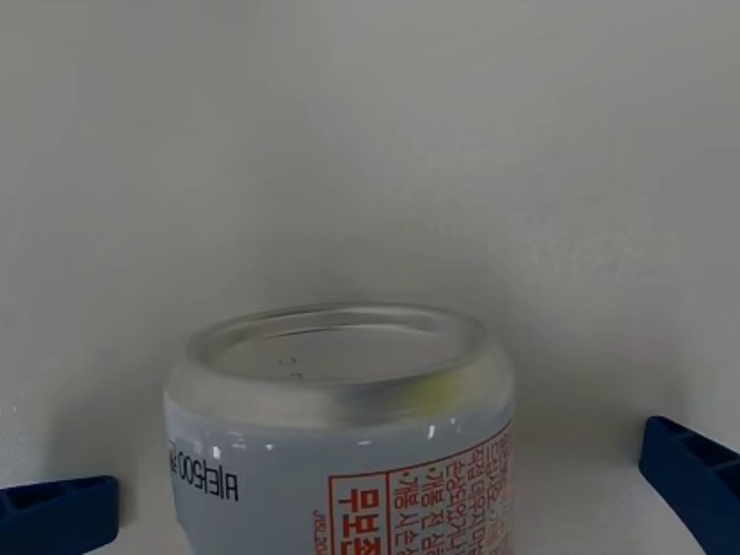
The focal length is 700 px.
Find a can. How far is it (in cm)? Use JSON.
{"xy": [344, 552], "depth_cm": 8.2}
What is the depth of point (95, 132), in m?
0.125
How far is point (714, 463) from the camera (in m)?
0.116
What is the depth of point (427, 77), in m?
0.128
